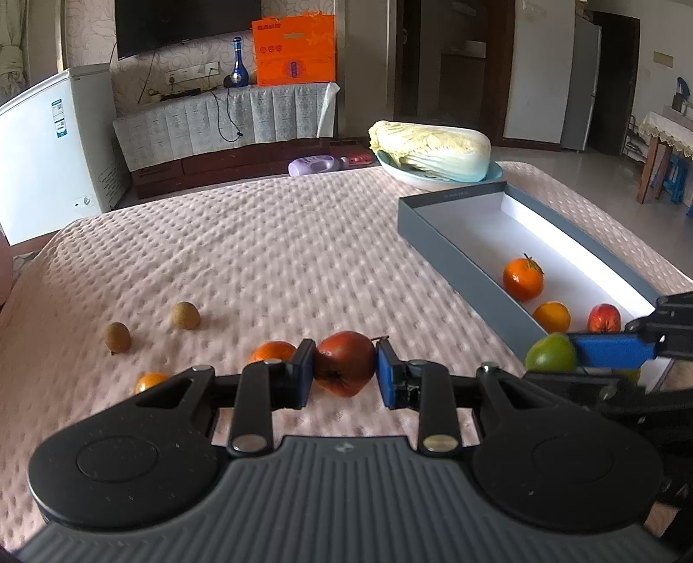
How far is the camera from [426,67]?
9.689 ft

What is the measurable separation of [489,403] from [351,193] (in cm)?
39.6

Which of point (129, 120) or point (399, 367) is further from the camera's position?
point (129, 120)

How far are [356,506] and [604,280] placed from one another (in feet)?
1.192

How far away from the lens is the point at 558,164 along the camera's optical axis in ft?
7.435

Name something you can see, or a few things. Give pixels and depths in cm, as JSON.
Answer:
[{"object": "tangerine", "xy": [523, 279], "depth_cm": 25.0}, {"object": "red fruit", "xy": [603, 318], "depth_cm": 20.6}, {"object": "bruised red apple", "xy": [345, 368], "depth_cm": 13.4}, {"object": "pink quilted cover", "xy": [260, 242], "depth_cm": 34.8}]

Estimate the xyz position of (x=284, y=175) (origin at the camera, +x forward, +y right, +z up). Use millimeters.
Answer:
(1722, -345, 532)

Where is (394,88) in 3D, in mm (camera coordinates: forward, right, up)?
(1932, 327, 1238)

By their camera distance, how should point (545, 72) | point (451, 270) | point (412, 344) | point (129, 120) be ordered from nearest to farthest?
point (412, 344) → point (451, 270) → point (129, 120) → point (545, 72)

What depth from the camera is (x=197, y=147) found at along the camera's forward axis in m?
1.505

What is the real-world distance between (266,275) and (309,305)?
0.203 feet

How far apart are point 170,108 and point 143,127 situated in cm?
18.5

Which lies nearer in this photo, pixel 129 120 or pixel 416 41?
pixel 129 120

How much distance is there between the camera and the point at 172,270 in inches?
12.07

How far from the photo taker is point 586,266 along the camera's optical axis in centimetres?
29.3

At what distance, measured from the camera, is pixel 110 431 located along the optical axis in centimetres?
5.2

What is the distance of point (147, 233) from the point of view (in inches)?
14.63

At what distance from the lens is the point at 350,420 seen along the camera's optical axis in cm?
18.8
